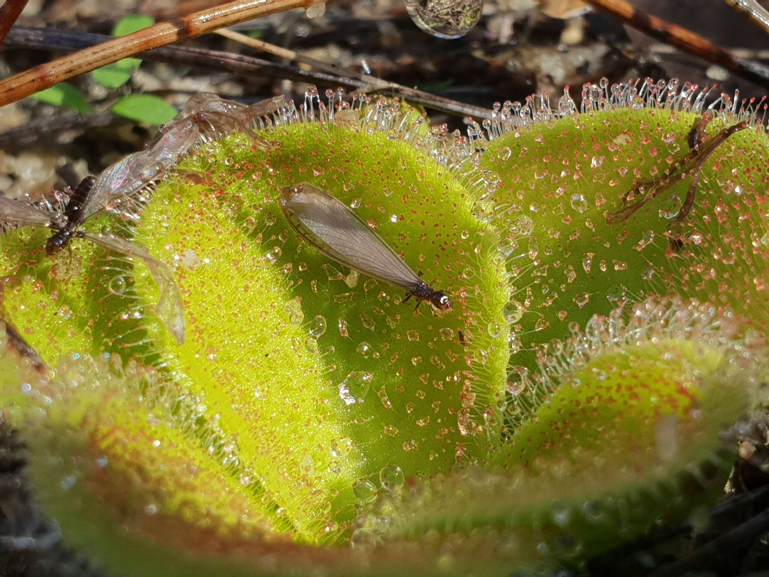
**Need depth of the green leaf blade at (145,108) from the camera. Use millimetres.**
67 mm

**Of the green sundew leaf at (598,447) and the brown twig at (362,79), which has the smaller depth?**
The green sundew leaf

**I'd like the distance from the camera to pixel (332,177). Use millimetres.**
51 mm

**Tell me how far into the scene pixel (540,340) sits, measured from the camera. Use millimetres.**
52 mm

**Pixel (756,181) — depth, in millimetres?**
51 mm

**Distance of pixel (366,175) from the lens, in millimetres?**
51 mm

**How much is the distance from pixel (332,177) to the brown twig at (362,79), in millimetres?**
18 mm

